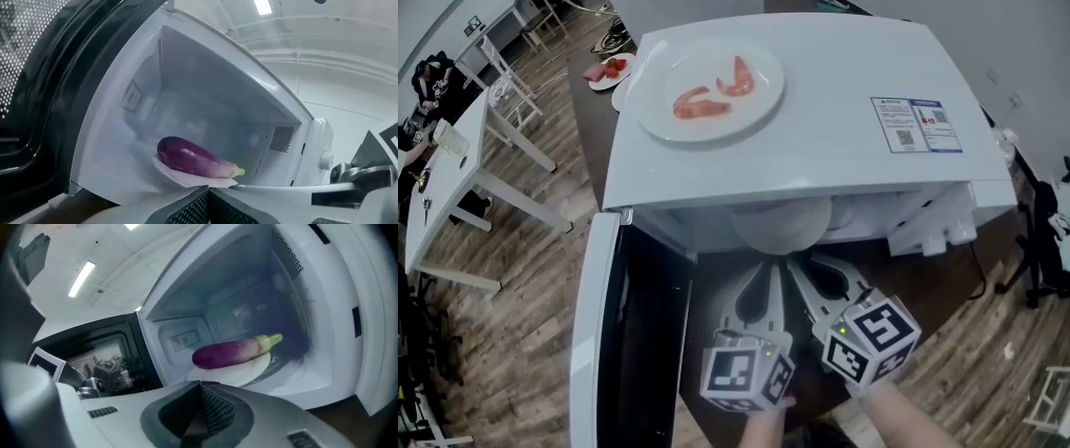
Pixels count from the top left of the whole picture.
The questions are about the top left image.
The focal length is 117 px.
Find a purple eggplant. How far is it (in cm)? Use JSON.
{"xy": [193, 156], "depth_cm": 15.2}
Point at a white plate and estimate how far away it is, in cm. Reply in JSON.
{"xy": [196, 179], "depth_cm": 15.1}
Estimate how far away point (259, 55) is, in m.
2.081
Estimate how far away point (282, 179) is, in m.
0.193
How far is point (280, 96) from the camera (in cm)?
17.0
